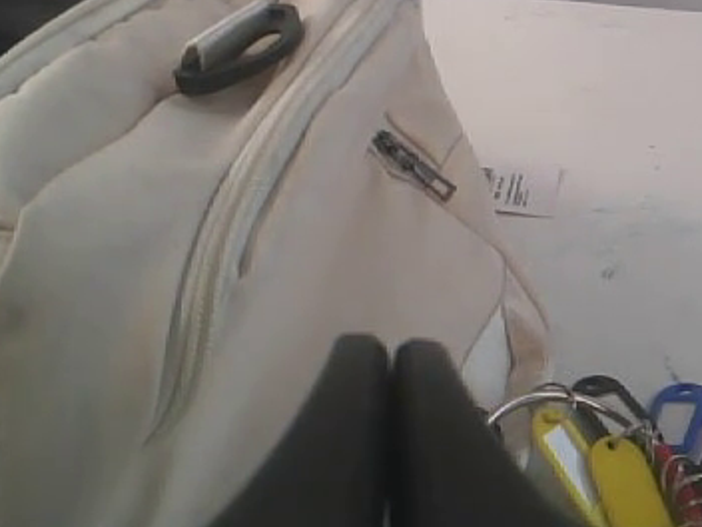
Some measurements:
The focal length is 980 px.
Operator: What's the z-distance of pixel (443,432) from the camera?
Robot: about 3.7 in
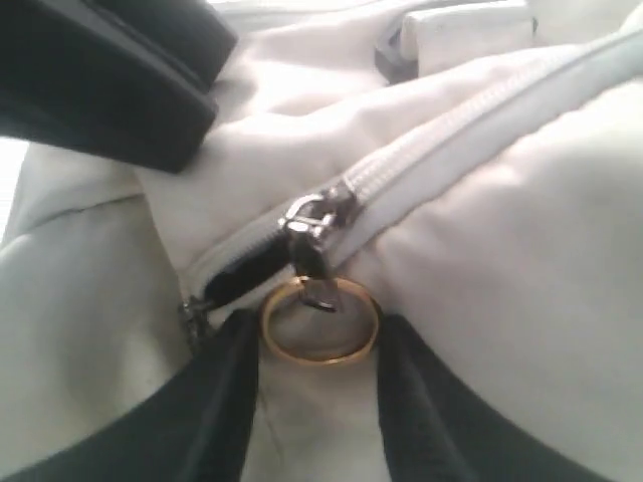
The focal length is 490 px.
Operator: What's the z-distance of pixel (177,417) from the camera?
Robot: about 2.8 in
